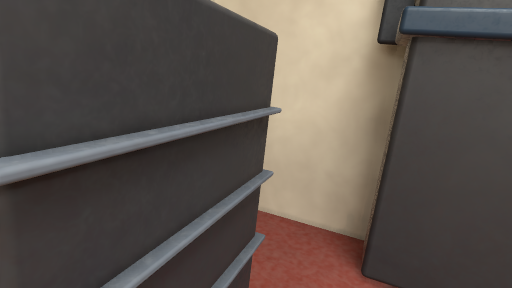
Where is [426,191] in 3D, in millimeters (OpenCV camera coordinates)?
(1038, 289, 1801)

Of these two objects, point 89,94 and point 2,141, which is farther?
point 89,94

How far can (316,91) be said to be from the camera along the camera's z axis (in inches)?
97.98

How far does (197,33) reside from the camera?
0.814 meters

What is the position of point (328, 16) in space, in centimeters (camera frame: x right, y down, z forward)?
(57.6, -101.3, 234.9)

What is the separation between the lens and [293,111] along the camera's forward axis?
259.5 centimetres

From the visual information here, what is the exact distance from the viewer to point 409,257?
1.908 m

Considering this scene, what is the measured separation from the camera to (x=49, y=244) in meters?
0.528

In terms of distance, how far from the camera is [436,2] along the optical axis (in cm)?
161.5

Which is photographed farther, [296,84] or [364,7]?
[296,84]

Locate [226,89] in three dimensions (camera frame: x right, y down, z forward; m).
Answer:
(-0.102, -0.189, 1.027)

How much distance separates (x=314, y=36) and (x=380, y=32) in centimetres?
52.2

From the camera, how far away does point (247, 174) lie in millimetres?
1366

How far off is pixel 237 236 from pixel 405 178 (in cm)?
112.6

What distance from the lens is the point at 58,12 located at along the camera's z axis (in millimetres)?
468

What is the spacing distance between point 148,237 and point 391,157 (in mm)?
1559

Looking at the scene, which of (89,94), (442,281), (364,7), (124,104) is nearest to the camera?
(89,94)

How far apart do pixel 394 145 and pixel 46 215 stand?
179.4 cm

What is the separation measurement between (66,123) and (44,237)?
0.203 meters

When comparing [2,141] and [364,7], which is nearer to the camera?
[2,141]

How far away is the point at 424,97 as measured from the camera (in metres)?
1.717

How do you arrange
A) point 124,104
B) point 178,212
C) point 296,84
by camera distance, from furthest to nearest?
1. point 296,84
2. point 178,212
3. point 124,104

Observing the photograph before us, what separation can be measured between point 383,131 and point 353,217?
783 millimetres
